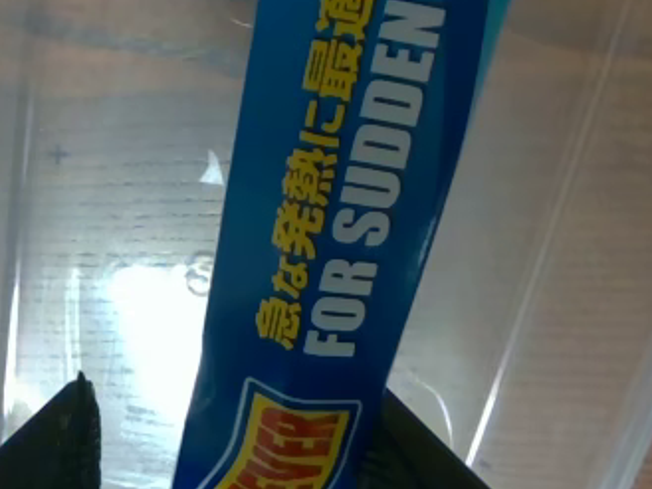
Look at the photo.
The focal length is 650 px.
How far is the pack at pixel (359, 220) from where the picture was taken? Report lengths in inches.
2.9 in.
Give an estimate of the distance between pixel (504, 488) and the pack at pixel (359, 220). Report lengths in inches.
I'd say 7.0 in.
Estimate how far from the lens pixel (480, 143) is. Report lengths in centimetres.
Its depth is about 18.2 cm.
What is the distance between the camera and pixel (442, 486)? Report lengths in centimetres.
6.9 cm from the camera.
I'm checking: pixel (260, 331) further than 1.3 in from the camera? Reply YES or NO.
YES
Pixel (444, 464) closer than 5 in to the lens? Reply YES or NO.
YES
